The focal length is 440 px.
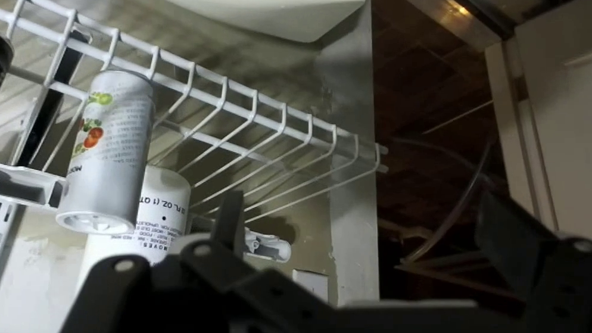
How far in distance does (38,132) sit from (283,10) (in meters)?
0.266

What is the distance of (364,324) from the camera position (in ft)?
0.271

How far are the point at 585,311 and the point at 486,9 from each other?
183.1cm

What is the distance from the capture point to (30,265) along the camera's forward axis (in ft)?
1.571

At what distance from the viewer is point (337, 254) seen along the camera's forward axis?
2.549 ft

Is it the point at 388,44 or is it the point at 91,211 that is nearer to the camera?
the point at 91,211

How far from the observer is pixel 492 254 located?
6.01 inches

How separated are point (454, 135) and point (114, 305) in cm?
257.5

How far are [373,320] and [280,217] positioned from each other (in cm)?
62.9

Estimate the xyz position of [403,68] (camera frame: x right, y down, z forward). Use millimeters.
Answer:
(486, -447, 1983)

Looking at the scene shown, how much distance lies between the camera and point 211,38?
29.20 inches

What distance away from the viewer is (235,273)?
10.2 centimetres

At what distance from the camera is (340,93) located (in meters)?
0.919

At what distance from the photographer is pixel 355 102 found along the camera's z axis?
940 millimetres

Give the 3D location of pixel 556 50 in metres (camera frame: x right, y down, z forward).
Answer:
(0.933, -0.418, 1.585)

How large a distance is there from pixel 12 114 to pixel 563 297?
0.575m

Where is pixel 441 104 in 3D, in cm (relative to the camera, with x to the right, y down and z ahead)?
(73.4, -31.6, 223.2)

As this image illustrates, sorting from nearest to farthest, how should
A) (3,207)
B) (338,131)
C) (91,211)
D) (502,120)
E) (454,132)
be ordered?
(91,211), (338,131), (3,207), (502,120), (454,132)

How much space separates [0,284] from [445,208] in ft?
10.483

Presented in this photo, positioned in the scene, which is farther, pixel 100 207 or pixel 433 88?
pixel 433 88

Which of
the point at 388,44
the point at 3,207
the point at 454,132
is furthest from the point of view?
the point at 454,132

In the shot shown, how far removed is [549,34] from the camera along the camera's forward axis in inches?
63.87

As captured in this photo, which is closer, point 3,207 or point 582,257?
point 582,257
